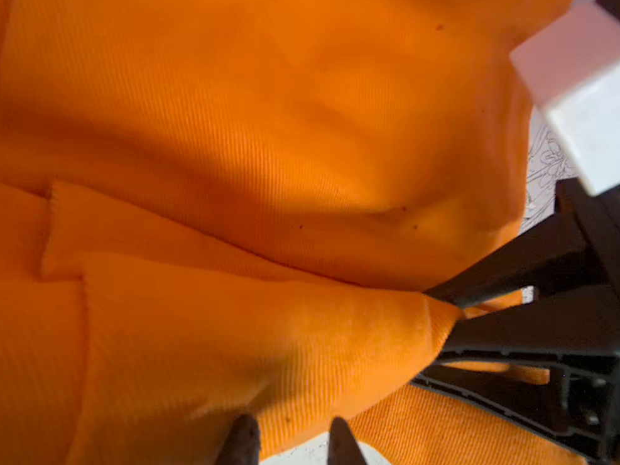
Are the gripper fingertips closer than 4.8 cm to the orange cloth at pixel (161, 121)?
No
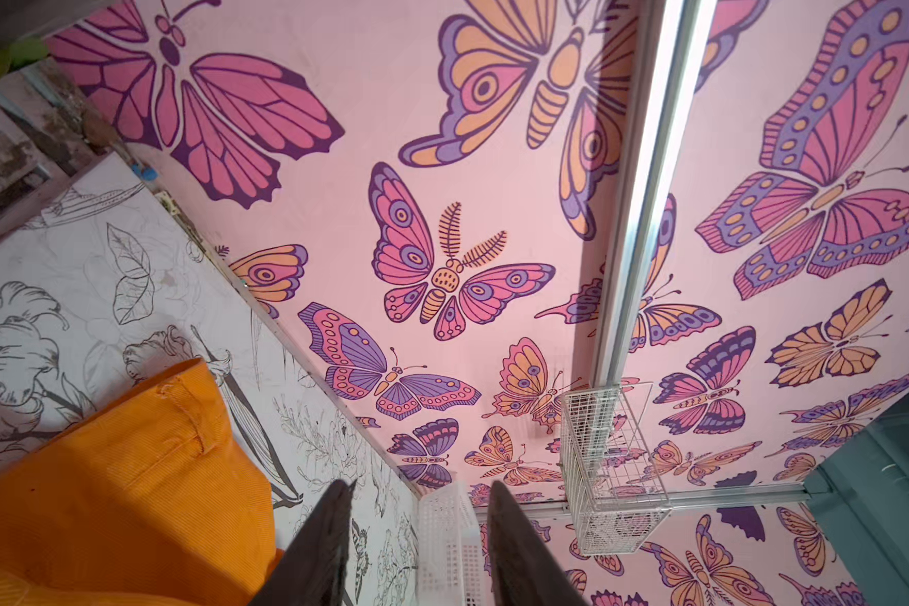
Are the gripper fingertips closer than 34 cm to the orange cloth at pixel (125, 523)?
Yes
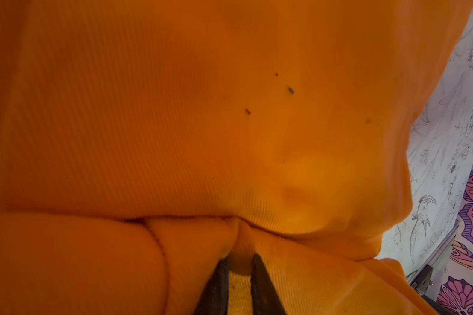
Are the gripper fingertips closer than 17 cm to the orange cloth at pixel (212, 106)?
Yes
